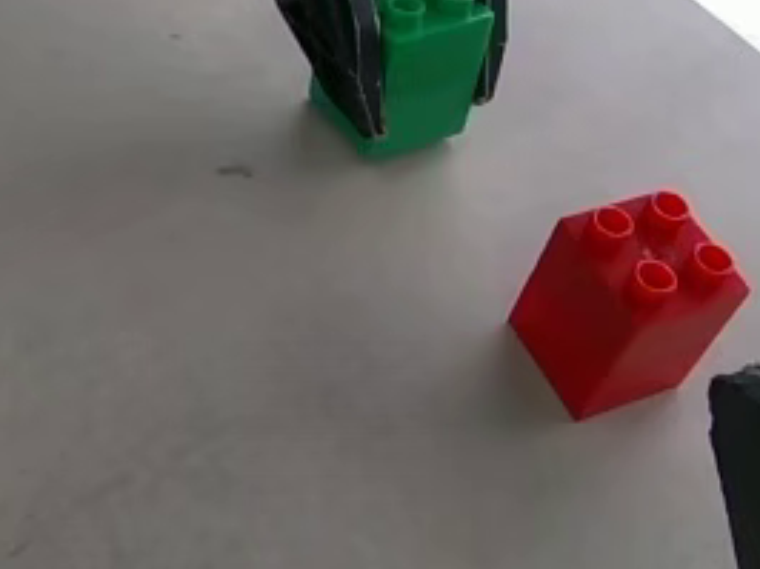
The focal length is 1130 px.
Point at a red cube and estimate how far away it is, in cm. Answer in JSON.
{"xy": [632, 293], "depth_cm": 22.1}
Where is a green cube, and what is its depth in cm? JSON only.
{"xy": [435, 27], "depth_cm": 26.7}
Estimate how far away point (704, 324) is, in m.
0.23
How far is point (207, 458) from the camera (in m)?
0.23
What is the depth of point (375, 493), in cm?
22.7
